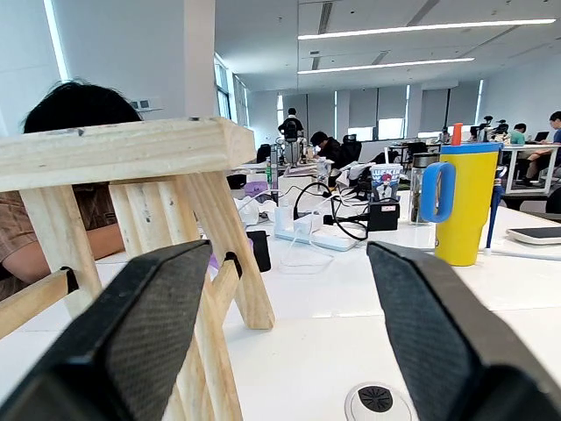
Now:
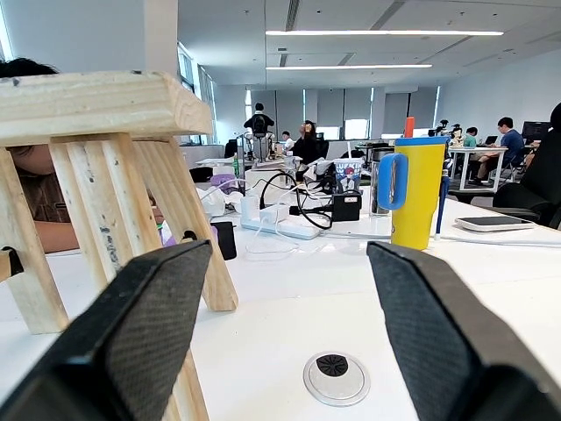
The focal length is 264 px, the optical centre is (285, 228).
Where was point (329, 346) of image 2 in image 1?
[371, 376]
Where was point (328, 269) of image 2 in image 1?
[366, 285]
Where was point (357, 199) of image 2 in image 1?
[395, 208]
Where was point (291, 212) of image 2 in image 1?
[325, 222]
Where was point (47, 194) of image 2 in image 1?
[99, 206]
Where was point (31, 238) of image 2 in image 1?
[86, 258]
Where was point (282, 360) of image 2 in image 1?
[323, 387]
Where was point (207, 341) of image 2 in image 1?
[246, 360]
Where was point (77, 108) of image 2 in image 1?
[137, 155]
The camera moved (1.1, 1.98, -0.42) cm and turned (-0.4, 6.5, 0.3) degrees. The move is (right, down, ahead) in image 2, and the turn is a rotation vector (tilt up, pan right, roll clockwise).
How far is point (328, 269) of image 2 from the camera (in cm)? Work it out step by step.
Same point in image 1: (366, 285)
Lens distortion: small
With the camera's turn undone = (366, 285) rotated by (0.4, -6.5, -0.3) degrees = (334, 281)
Shift in y = 281 − 269 = 12 px
Pixels from centre = 281 − 228 = 53 px
Depth = (focal length × move down − pixels from centre × move ahead) / shift = (264 × 1.98 − 53 × (-0.42)) / 12 = (522.72 − (-22.26)) / 12 = 544.98 / 12 = 45.4 cm
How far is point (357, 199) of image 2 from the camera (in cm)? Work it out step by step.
Same point in image 1: (395, 208)
Lens distortion: small
With the camera's turn undone = (395, 208) rotated by (0.4, -6.5, -0.3) degrees = (361, 206)
Shift in y = 206 − 199 = 7 px, too small to triangulate
Estimated depth ≈ 71.1 cm
